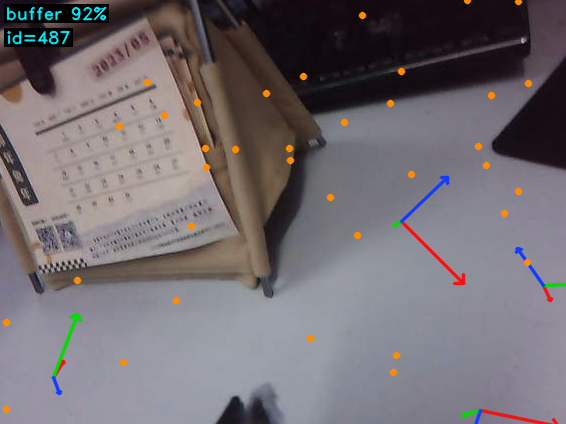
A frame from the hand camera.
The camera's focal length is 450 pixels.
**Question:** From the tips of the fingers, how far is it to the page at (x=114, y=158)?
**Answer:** 0.191 metres

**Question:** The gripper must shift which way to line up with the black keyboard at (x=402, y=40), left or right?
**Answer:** right

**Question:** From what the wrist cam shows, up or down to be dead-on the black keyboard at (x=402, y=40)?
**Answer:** up

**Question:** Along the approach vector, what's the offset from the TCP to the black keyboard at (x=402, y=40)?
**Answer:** 0.281 metres

